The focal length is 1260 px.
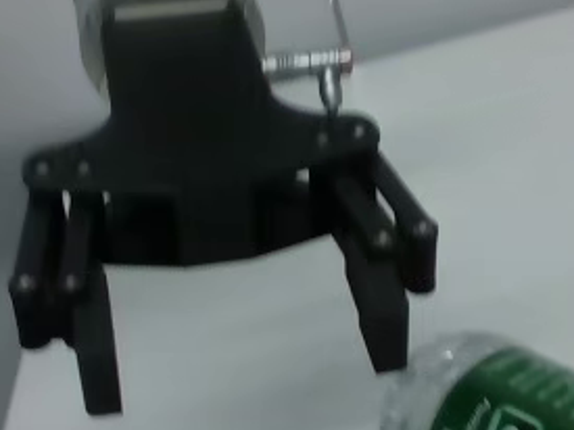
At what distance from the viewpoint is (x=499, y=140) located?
66.9 centimetres

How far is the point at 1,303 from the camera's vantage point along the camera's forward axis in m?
0.883

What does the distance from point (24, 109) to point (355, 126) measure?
50.8 cm

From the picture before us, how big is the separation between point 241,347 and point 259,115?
218 mm

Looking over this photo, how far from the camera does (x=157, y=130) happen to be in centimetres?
34.4

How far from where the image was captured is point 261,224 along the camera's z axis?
0.349 m

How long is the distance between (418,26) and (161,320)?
1.121ft

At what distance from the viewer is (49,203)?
0.344m

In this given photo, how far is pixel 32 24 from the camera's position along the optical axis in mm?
798

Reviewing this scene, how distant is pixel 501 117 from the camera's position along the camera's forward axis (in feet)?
2.273

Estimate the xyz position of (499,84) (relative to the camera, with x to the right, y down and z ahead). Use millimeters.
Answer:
(124, -76, 735)

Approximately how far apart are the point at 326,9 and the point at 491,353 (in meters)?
0.484

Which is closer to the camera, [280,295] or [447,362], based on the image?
[447,362]

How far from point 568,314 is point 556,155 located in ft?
0.487

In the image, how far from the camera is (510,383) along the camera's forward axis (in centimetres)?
37.2

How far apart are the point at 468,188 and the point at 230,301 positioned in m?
0.135

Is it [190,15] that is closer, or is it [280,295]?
[190,15]

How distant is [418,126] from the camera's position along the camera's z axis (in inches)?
28.04

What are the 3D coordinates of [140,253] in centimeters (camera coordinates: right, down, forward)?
(-4.0, 1.1, 34.5)

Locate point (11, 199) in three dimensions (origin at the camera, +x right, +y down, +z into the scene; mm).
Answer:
(-183, -10, 848)
